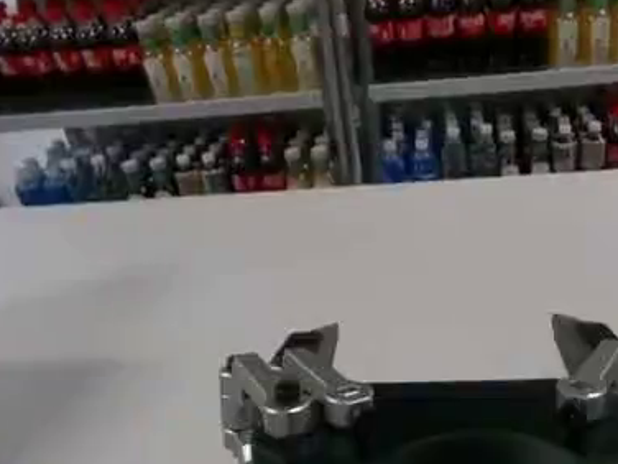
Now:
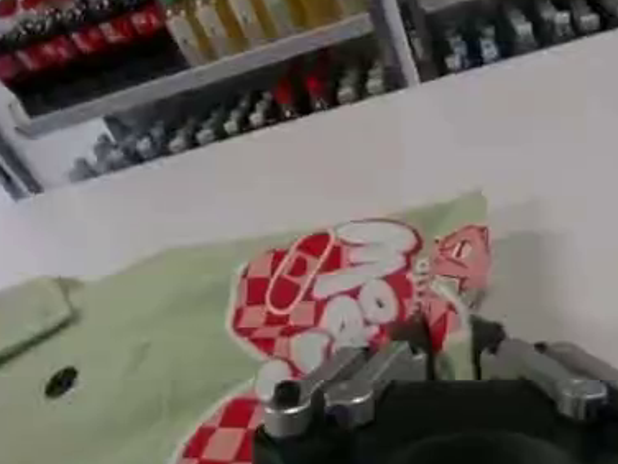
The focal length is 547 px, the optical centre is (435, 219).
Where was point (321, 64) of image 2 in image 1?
[275, 121]
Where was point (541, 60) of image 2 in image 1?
[413, 190]
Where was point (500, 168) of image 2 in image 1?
[348, 272]
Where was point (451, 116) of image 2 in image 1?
[335, 222]
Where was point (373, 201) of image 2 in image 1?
[260, 277]
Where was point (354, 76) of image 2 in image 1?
[302, 137]
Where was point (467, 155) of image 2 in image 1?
[333, 256]
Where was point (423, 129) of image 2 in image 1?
[313, 227]
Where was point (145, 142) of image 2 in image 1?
[99, 158]
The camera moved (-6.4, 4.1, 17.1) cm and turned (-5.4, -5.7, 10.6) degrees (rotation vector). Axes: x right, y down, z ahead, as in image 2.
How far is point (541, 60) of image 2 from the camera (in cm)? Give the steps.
Same point in image 1: (413, 190)
Lens distortion: small
Corrected for the turn = (413, 190) rotated by (5.4, 5.7, -10.6) degrees = (457, 138)
Shift in x = 457 - 541 = -84 px
Pixels from centre = 457 - 435 = 22 px
Depth = (focal length * move right - pixels from centre * move ahead) / shift = (547 * (-6.4) - 22 * 17.1) / (-84) = (-3500.8 - 376.2) / (-84) = -3877 / (-84) = 46.2 cm
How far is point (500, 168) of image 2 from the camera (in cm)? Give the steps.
Same point in image 1: (348, 272)
Lens distortion: small
Corrected for the turn = (348, 272) rotated by (5.4, 5.7, -10.6) degrees = (409, 230)
Shift in x = 409 - 500 = -91 px
Pixels from centre = 409 - 435 = -26 px
Depth = (focal length * move right - pixels from centre * move ahead) / shift = (547 * (-6.4) - (-26) * 17.1) / (-91) = (-3500.8 - (-444.6)) / (-91) = -3056.2 / (-91) = 33.6 cm
